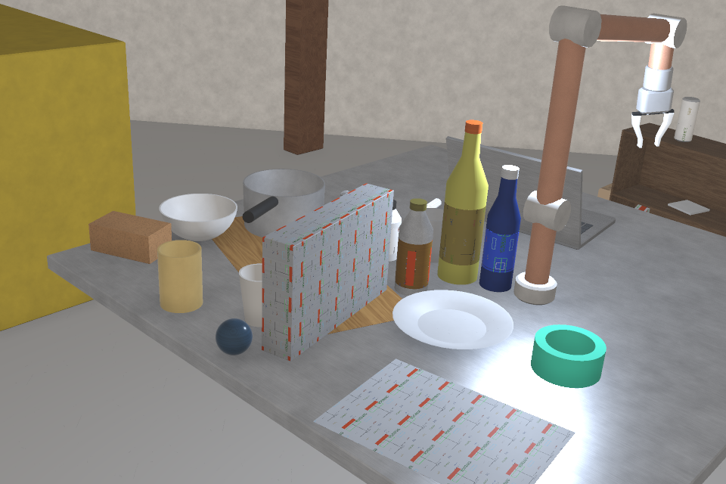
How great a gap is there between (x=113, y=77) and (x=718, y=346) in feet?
6.473

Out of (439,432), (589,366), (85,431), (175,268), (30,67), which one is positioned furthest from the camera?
(30,67)

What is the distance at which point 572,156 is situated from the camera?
4634 millimetres

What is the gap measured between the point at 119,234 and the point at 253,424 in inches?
34.41

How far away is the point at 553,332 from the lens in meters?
1.321

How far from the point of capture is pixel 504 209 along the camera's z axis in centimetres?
148.2

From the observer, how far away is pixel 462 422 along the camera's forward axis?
3.824ft

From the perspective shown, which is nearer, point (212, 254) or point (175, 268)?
point (175, 268)

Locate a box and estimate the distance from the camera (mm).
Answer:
[128,236], 1560 mm

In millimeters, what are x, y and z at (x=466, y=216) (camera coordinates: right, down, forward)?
(185, -45, 1503)

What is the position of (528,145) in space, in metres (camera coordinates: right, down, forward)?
(0.929, -0.542, 4.704)

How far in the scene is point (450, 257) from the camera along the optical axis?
1542 millimetres

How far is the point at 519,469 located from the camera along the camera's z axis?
1079mm

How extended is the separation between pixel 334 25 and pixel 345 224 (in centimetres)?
339.1

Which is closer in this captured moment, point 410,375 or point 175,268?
point 410,375

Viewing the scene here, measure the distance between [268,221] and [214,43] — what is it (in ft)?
10.369

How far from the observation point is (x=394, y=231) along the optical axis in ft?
5.289

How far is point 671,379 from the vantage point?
129.8cm
